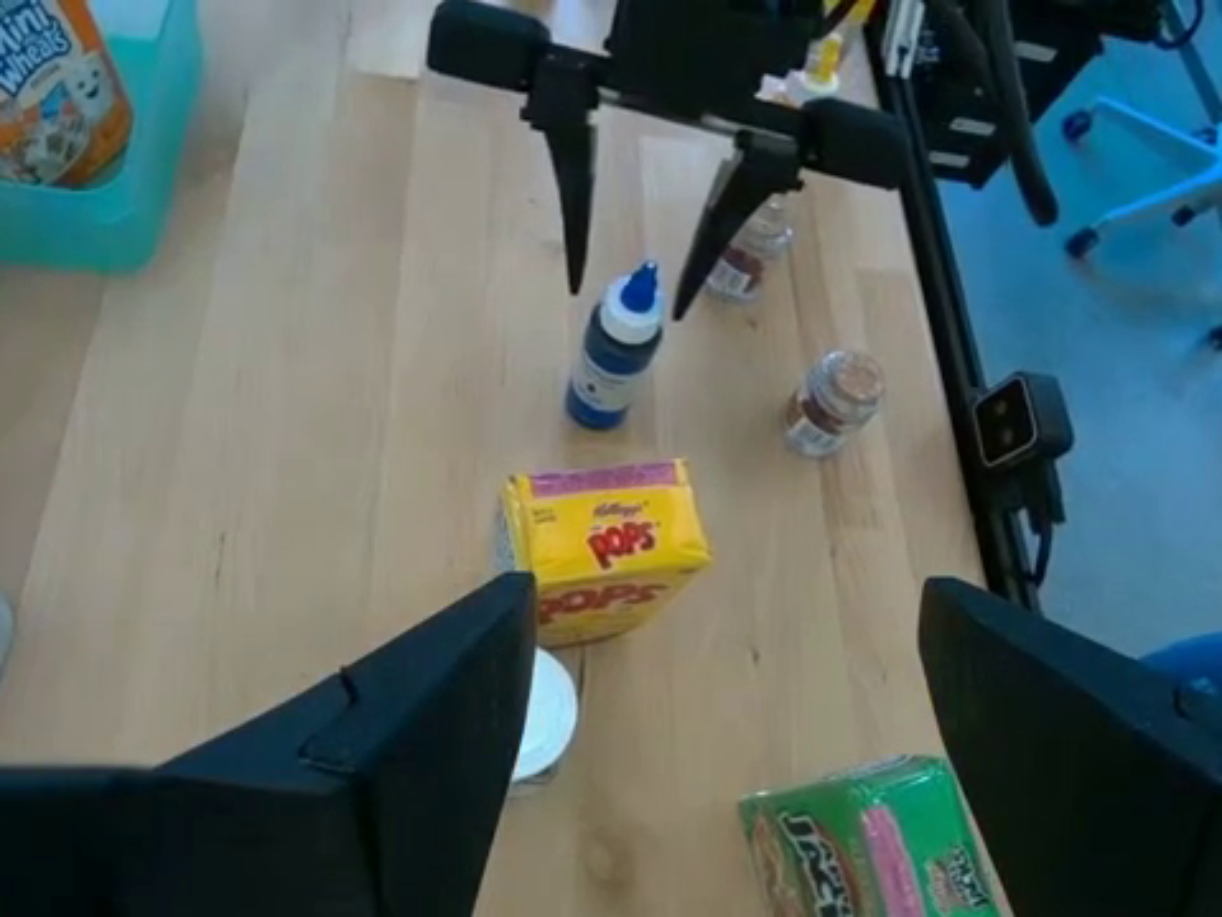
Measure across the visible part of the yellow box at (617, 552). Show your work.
True size ≈ 7.2 cm
Opposite edges: (500, 564), (705, 544)
Apparent size = sqrt((705 - 500)^2 + (564 - 544)^2) = 206 px
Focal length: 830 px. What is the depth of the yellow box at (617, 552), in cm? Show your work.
Depth = focal length * true size / apparent size = 830 * 7.2 / 206 = 29.0 cm
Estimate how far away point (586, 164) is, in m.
0.328
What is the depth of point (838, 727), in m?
0.408
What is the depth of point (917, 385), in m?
0.512
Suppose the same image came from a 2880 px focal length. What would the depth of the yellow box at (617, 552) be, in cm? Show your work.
Depth = focal length * true size / apparent size = 2880 * 7.2 / 206 = 100.7 cm
